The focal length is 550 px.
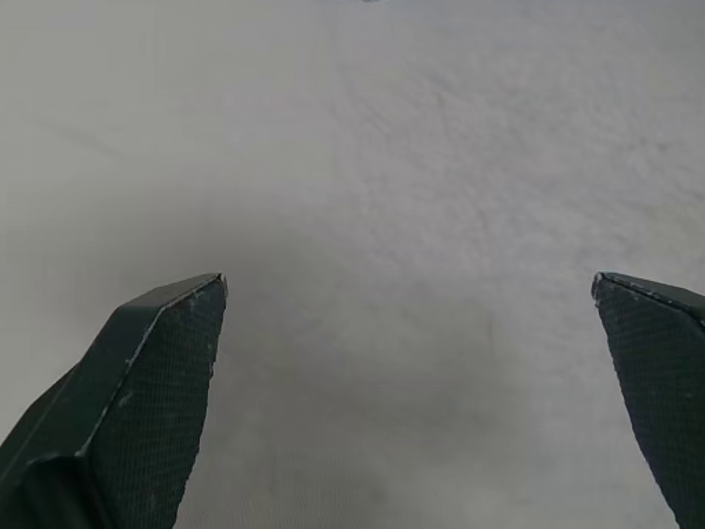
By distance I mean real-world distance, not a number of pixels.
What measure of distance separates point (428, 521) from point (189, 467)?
69mm

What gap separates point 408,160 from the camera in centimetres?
20.5

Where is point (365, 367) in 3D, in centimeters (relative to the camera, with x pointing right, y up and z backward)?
(0.4, -2.9, -15.3)

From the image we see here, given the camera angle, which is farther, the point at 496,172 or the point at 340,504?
the point at 496,172

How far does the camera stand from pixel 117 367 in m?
0.066

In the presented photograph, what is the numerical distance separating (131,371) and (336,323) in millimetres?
99

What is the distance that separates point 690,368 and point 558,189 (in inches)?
5.45

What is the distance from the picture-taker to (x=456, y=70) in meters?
0.239

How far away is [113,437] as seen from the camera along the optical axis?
0.204 feet

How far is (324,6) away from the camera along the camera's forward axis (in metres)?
0.263

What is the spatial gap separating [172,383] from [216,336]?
2.4 centimetres

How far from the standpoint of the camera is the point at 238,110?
0.217 metres

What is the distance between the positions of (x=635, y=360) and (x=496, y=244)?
0.318ft

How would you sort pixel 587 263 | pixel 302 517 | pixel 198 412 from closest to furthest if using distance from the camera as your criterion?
pixel 198 412 → pixel 302 517 → pixel 587 263

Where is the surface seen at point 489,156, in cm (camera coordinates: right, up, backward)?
(5.3, 4.2, -20.9)

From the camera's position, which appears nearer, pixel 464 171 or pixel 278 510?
pixel 278 510

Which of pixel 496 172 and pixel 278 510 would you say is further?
pixel 496 172

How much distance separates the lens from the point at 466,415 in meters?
0.145

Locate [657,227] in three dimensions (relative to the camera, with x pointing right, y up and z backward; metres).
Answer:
(0.110, 0.013, -0.194)

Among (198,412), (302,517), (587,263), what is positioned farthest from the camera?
(587,263)

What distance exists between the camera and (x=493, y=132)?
8.54 inches

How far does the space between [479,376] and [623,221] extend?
3.49 inches

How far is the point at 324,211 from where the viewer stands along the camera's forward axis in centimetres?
18.8
